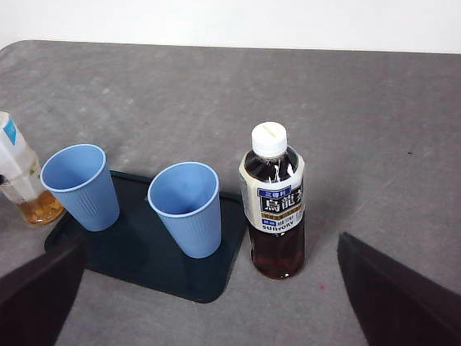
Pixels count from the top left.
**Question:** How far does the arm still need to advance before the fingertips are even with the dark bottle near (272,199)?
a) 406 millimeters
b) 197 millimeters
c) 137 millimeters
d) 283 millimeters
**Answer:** b

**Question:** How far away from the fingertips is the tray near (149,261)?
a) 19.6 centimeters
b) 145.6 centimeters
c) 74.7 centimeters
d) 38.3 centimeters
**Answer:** d

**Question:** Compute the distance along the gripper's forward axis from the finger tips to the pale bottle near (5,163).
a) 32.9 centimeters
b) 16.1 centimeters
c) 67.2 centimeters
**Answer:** a

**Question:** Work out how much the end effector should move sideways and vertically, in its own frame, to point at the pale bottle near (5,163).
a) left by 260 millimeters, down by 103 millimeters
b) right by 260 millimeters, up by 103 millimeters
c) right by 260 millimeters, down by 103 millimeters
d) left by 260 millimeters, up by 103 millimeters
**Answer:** a

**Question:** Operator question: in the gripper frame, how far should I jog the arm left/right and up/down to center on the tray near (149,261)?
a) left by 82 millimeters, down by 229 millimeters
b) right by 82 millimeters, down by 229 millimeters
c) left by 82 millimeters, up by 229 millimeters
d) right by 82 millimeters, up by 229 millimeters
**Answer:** a

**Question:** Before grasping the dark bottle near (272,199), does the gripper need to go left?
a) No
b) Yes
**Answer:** a

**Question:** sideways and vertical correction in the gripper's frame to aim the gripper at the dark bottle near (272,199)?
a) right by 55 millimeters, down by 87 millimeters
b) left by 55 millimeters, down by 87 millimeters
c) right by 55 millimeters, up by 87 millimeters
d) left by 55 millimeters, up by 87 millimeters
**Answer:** a

